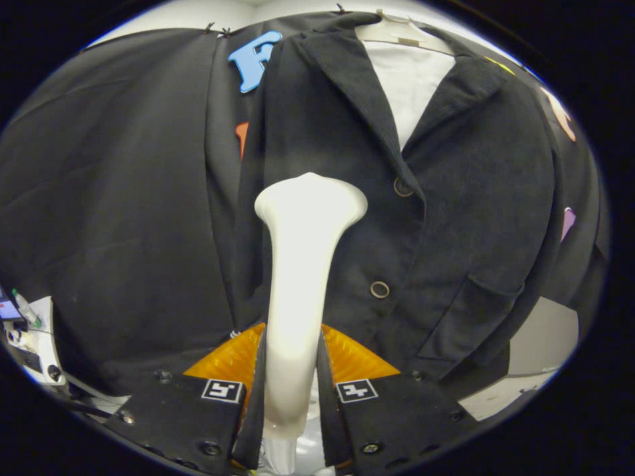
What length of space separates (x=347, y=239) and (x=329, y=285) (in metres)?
0.066

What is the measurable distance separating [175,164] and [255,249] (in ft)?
2.129

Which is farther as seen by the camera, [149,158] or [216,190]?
[216,190]

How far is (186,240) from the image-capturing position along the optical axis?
79.2cm

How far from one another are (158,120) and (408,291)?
0.917 m

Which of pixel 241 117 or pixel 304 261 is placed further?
pixel 241 117

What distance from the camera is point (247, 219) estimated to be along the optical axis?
0.302 m

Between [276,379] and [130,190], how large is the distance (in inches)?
32.05

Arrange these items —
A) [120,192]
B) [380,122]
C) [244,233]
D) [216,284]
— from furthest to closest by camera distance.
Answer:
[216,284]
[120,192]
[244,233]
[380,122]

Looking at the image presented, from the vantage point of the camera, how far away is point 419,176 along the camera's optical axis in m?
0.182

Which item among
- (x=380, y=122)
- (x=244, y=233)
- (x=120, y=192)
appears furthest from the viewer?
(x=120, y=192)

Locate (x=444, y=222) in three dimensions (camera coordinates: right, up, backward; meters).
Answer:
(0.123, 0.018, -0.181)

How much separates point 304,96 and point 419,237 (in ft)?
0.699

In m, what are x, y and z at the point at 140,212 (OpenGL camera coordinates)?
(-0.644, 0.115, -0.582)

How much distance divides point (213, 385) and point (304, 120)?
263mm

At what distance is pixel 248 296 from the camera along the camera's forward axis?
0.368 meters

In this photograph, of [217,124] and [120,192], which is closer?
[120,192]

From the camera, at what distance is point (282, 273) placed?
133mm

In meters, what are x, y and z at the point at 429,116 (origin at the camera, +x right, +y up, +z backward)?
(0.110, 0.131, -0.149)

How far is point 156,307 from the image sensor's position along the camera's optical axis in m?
0.730

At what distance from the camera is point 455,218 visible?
6.91 inches

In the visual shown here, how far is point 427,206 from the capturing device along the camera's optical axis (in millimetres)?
185

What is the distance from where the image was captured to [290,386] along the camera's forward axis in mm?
93
